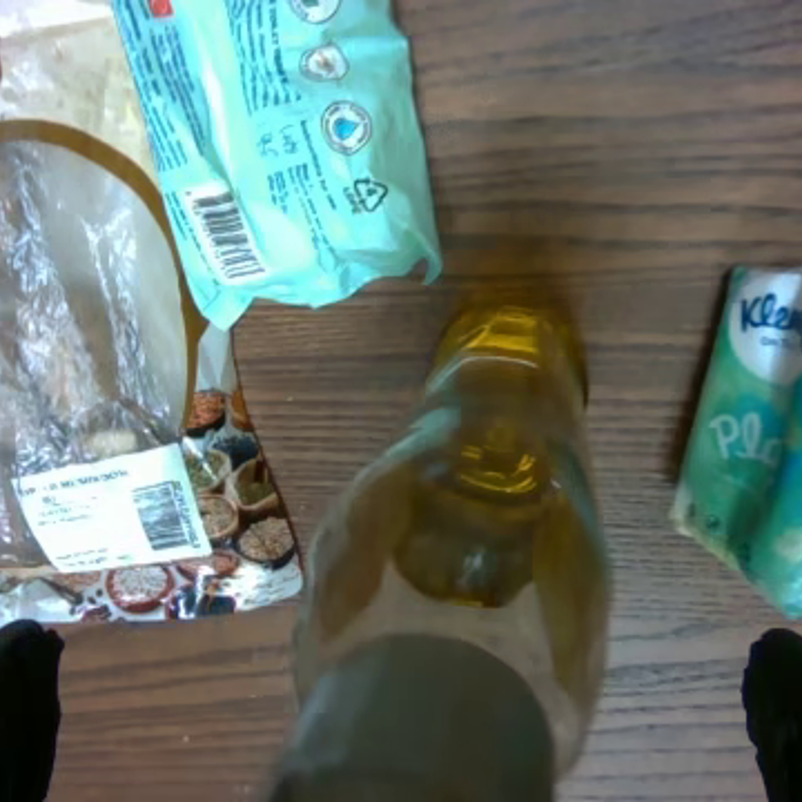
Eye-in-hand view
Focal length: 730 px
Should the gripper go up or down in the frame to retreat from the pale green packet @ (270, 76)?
Down.

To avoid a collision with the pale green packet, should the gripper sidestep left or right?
Right.

